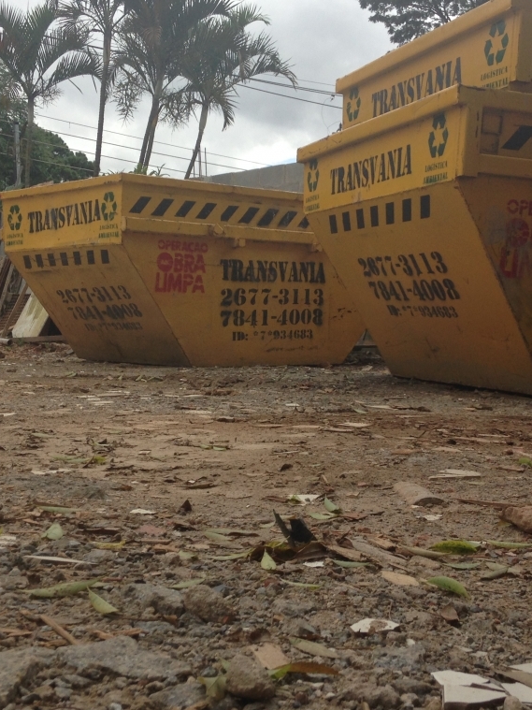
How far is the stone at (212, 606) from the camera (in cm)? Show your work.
Edges: (184, 590), (232, 619)
True size ≈ 10.8 cm
Apparent size = √((232 − 184)² + (619 − 590)²) = 56 px
Focal length ≈ 910 px
Depth = focal length × true size / apparent size = 910 × 10.8 / 56 = 175.5 cm
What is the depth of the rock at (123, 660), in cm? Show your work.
Edges: (59, 649), (189, 666)
True size ≈ 22.4 cm
Apparent size = √((189 − 59)² + (666 − 649)²) = 131 px
Depth = focal length × true size / apparent size = 910 × 22.4 / 131 = 155.6 cm
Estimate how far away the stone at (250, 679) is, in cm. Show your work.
Edges: (225, 686), (275, 686)
True size ≈ 7.9 cm
Apparent size = 275 − 225 = 50 px
Depth = focal length × true size / apparent size = 910 × 7.9 / 50 = 143.8 cm
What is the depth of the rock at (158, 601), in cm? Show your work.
Edges: (125, 590), (184, 606)
True size ≈ 12.1 cm
Apparent size = √((184 − 125)² + (606 − 590)²) = 61 px
Depth = focal length × true size / apparent size = 910 × 12.1 / 61 = 180.5 cm
